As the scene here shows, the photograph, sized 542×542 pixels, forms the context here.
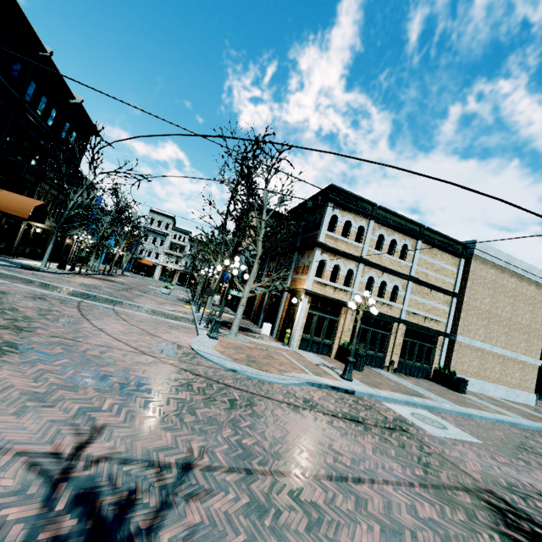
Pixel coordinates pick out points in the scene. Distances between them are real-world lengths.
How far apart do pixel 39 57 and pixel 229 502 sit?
2734 centimetres

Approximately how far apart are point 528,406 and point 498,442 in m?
16.2

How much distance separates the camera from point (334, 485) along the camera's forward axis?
4.00m

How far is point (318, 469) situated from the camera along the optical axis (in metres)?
4.29

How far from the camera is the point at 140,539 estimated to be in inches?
95.9

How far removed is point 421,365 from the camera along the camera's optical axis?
18125 mm

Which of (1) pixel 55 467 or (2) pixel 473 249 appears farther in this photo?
(2) pixel 473 249

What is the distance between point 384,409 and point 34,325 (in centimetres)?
1058

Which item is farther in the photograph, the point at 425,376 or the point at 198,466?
the point at 425,376

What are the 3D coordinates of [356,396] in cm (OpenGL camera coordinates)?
(292, -431, -930)

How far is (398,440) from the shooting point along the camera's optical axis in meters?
6.42

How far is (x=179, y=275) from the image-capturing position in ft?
194

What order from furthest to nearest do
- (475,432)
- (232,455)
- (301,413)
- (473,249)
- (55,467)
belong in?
(473,249)
(475,432)
(301,413)
(232,455)
(55,467)

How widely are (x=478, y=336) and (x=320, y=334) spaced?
497 inches

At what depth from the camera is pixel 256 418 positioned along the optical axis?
216 inches

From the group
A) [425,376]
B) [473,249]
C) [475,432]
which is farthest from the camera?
[473,249]

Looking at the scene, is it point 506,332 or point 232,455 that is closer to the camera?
point 232,455

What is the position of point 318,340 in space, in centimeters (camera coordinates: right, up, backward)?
(279, -408, -1583)

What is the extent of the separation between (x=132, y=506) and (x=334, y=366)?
39.0 feet

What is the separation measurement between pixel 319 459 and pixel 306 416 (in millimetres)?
1745

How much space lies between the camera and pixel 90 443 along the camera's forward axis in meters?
3.47

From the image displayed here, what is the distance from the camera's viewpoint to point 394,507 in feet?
12.7

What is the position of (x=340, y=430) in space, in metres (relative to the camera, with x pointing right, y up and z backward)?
(1.56, -3.57, -6.06)
